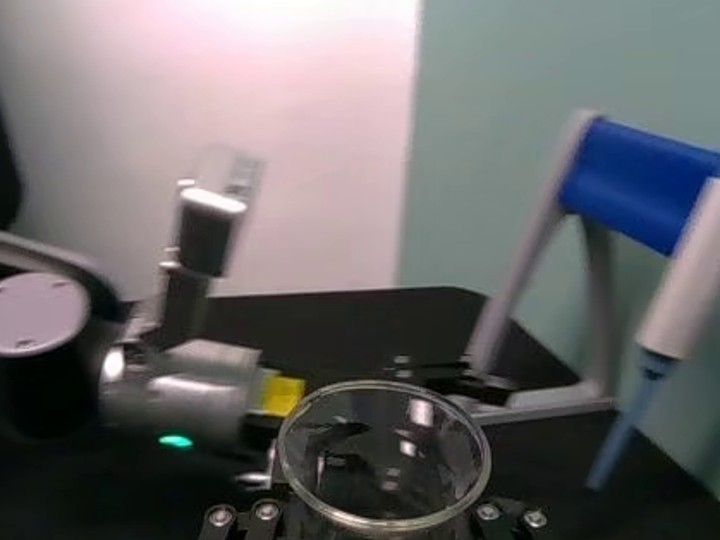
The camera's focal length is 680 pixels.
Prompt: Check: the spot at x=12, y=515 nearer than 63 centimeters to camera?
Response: Yes.

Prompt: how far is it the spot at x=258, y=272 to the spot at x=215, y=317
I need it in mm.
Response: 404 millimeters.

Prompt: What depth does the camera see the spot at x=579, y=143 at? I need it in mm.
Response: 512 millimeters.

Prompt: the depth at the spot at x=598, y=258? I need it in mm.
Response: 571 millimeters.

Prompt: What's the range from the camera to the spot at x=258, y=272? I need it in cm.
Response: 113.7 centimeters.

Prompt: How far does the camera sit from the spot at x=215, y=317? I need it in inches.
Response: 29.0 inches.

